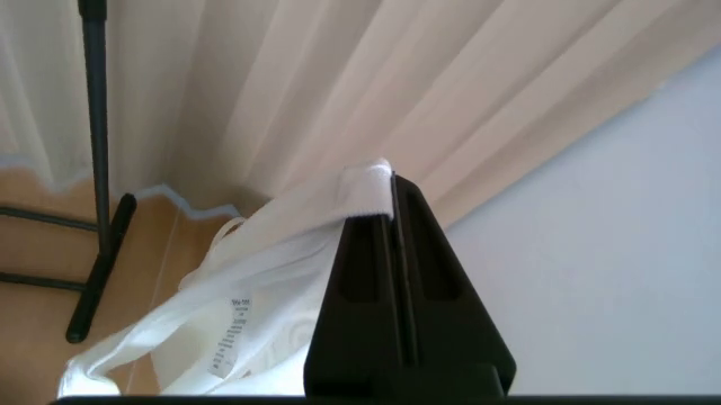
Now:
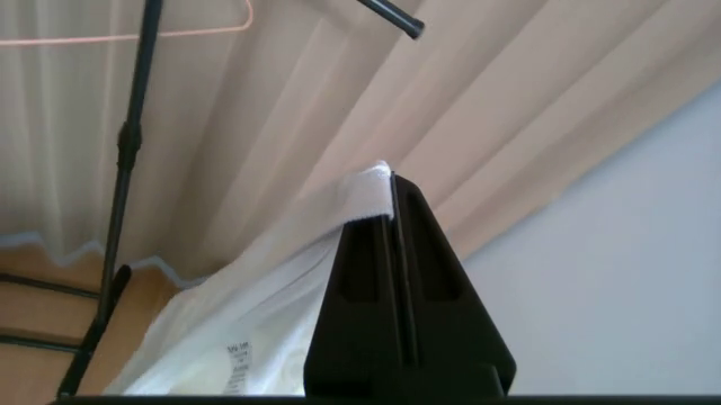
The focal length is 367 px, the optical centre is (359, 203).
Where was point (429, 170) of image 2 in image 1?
[505, 48]
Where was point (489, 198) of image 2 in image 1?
[572, 90]
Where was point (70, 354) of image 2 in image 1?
[76, 292]
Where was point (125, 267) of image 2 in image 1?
[128, 196]
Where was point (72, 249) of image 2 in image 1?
[64, 176]
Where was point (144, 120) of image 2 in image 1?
out of view
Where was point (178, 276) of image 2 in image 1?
[190, 205]
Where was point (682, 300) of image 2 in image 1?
out of view
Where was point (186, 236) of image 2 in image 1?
[195, 156]
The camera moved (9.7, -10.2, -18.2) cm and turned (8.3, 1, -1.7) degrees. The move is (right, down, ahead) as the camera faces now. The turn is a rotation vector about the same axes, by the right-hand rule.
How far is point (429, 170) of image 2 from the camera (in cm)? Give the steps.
Match in image 1: (505, 48)
Lens distortion: small
Without the rotation = (505, 48) rotated by (-8.3, -1, 1.7) degrees = (494, 112)
Disparity in x = 494 - 429 = 65 px
Pixels from centre = 494 - 359 = 135 px
Depth = (focal length * move right - pixels from centre * move ahead) / disparity = (367 * 9.7 - 135 * (-18.2)) / 65 = (3559.9 - (-2457)) / 65 = 6016.9 / 65 = 92.6 cm
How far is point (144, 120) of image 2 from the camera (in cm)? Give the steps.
Match in image 1: out of view, so can't triangulate
Depth ~ 78.9 cm
